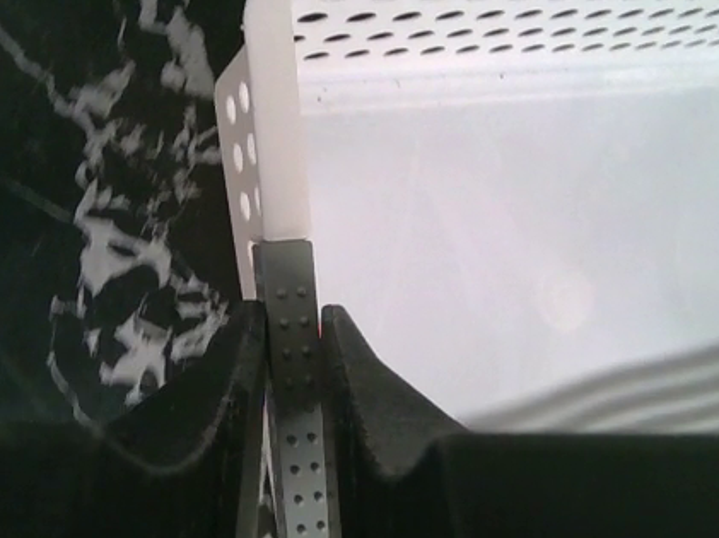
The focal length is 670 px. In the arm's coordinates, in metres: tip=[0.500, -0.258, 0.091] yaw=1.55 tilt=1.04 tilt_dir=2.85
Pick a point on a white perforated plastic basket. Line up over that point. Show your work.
White perforated plastic basket: pixel (571, 173)
Going straight down, the gripper lands at: (294, 318)
Offset right in the picture ≈ 0.150 m
Offset up in the picture ≈ 0.057 m
Picture right, in the arm's axes = (cos(yaw), sin(yaw)) = (cos(1.55), sin(1.55)) = (0.021, 1.000)
Picture up, in the arm's axes = (-sin(yaw), cos(yaw)) = (-1.000, 0.021)
Move = offset right × picture right + offset up × picture up = 0.150 × (0.021, 1.000) + 0.057 × (-1.000, 0.021) = (-0.054, 0.151) m
Goal = tip + move = (0.500, -0.258) + (-0.054, 0.151) = (0.446, -0.107) m
Distance to move = √((-0.054)² + 0.151²) = 0.160 m
Lined up already (within 0.02 m)? 0.160 ≥ 0.02, so no
